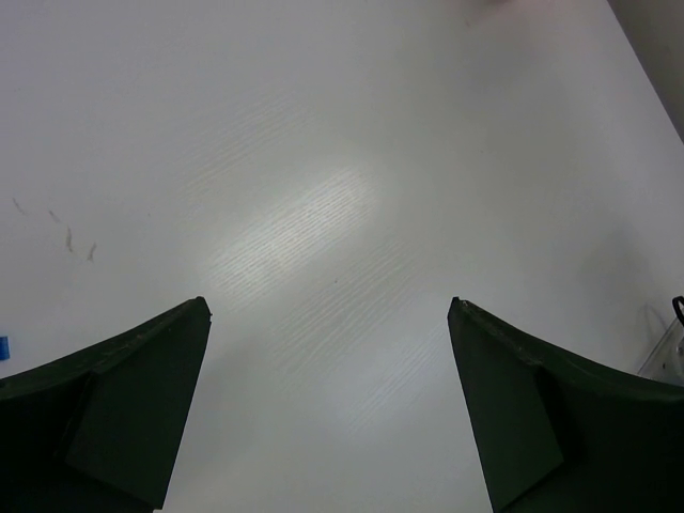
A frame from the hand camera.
Along the viewing direction, how far away is the surface at (599, 275)? Reply in plain English. -> 52.2 cm from the camera.
Along the viewing direction, how far away is the surface at (175, 56)? Reply in plain English. -> 35.2 cm from the camera.
Along the viewing direction, how far away is the surface at (91, 269)? Reply in plain English. -> 30.9 cm from the camera.
Along the viewing direction, how far away is the surface at (35, 494)? Reply in plain English. -> 7.0 cm from the camera.
Along the viewing direction, how far away is the surface at (344, 246)? Reply in plain English. -> 39.1 cm from the camera.
Along the viewing direction, how far away is the surface at (624, 282)? Reply in plain English. -> 54.0 cm from the camera.
Compute the norm of the vector from the surface at (624, 282) to the surface at (35, 494). Reply in plain English. -> They're about 62.7 cm apart.
Are the camera and the surface at (445, 164) separated by more than 100 cm? True or false? -> false
